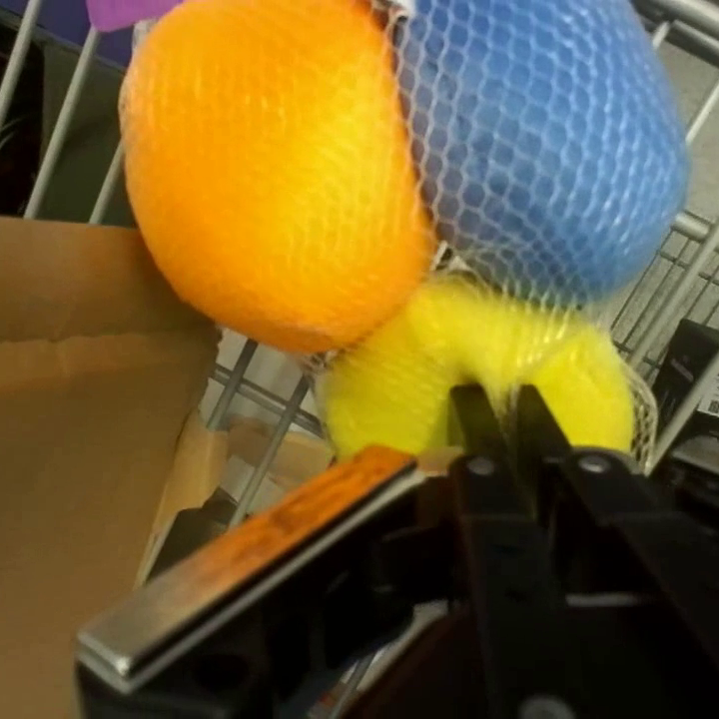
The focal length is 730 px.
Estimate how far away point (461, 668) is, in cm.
8.5
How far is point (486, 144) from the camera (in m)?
0.14
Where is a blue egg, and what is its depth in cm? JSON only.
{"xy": [535, 88], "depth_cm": 14.0}
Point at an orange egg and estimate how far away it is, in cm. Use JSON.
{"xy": [269, 161], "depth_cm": 15.0}
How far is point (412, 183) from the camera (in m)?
0.15
